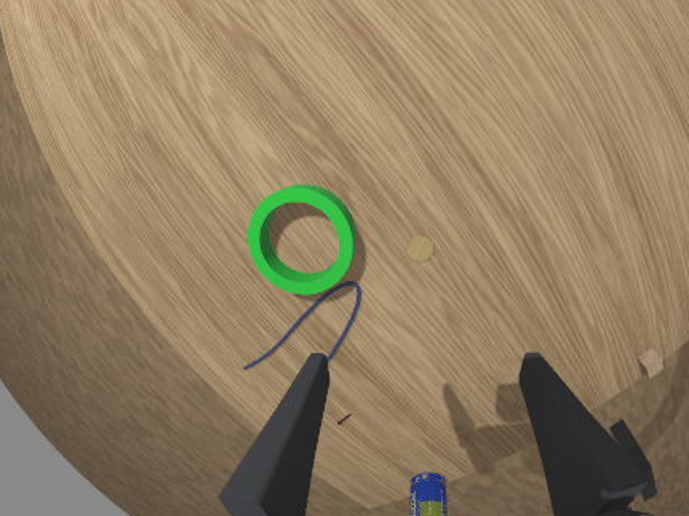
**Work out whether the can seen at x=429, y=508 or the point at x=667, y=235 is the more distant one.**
can seen at x=429, y=508

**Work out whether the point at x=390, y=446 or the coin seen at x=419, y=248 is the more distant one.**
point at x=390, y=446

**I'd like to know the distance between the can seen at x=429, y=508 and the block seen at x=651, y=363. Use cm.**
34.7

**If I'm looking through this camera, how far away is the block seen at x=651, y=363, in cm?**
27.9

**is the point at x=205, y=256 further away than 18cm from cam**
Yes

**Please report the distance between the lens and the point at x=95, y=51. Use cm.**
29.8

